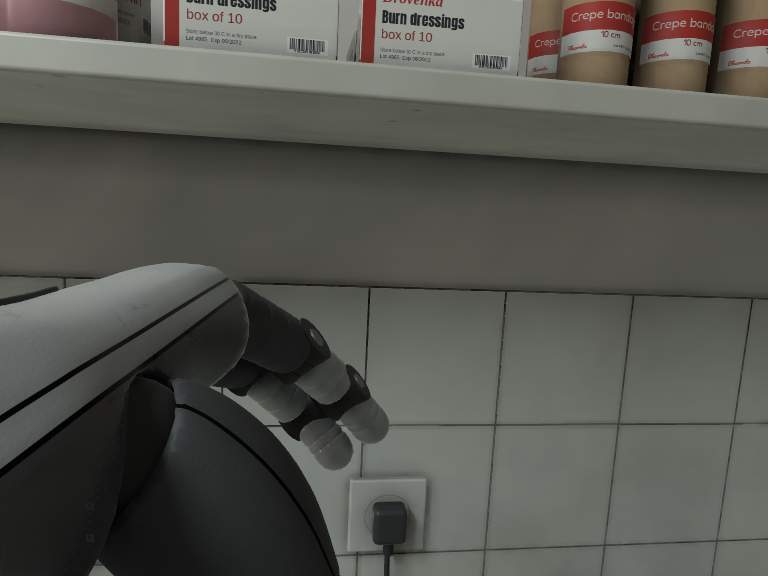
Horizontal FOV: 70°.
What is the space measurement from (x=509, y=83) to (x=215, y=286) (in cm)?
25.4

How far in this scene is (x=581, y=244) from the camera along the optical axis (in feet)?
1.94

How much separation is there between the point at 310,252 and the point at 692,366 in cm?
45.2

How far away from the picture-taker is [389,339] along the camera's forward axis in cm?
57.2

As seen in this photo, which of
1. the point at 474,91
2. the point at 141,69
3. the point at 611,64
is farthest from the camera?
the point at 611,64

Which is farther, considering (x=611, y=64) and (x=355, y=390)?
(x=611, y=64)

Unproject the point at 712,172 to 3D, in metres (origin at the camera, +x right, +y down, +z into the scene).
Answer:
(0.362, -0.127, 0.600)

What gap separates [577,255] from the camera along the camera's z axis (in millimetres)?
593

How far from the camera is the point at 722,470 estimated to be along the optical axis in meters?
0.65

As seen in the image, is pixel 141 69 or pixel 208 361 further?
pixel 141 69

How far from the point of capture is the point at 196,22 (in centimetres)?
31.3

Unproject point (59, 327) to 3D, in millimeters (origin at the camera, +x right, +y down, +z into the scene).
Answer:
(-44, 5, 74)

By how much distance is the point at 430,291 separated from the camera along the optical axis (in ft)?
1.87

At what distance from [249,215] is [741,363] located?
57.9cm

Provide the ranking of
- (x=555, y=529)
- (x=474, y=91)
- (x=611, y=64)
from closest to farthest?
(x=474, y=91)
(x=611, y=64)
(x=555, y=529)

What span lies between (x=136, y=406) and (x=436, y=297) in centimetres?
50.2

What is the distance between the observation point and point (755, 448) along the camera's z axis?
65.2 centimetres

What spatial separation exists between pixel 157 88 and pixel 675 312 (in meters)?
0.56

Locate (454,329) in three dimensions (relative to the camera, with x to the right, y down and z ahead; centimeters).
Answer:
(7.5, 4.4, 58.0)

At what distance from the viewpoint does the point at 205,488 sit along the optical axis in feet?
0.25

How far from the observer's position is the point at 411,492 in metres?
0.59

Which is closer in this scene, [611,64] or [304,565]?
[304,565]

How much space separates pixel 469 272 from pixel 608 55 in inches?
10.72
